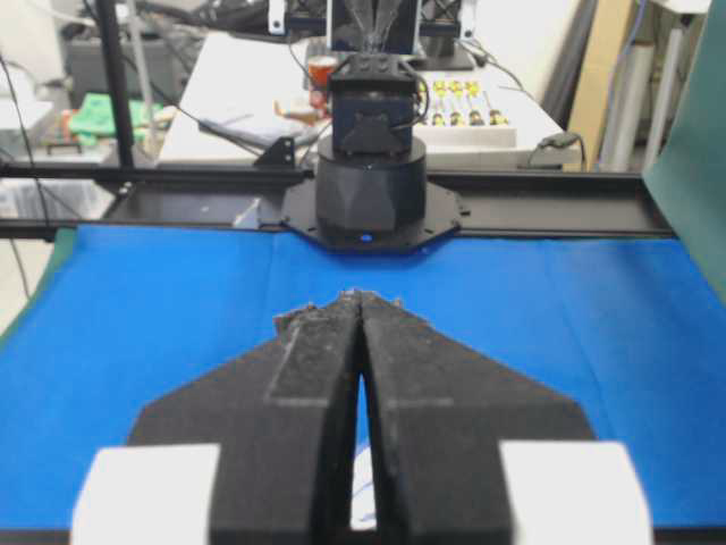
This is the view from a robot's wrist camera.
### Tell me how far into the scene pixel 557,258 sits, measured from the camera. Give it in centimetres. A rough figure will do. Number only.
75

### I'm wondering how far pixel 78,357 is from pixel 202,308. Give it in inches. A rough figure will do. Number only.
4

